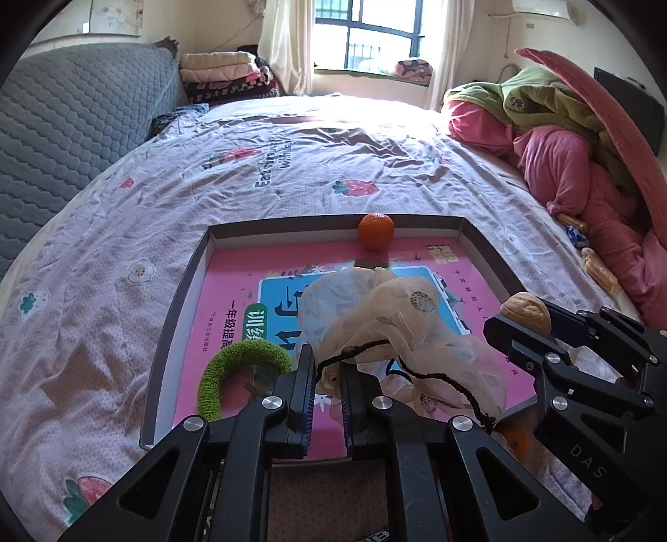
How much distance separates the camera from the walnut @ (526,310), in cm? 10.9 cm
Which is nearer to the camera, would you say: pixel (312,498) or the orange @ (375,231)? pixel (312,498)
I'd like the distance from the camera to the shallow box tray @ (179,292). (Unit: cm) 18.7 cm
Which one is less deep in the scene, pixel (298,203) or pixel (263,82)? pixel (298,203)
